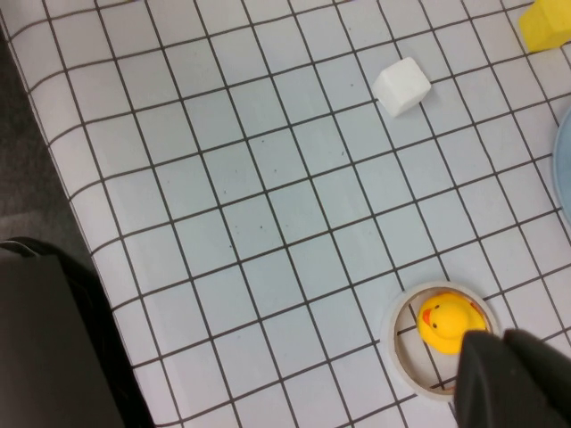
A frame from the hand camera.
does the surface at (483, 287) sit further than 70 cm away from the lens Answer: No
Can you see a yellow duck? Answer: Yes
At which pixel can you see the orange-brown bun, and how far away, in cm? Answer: Not found
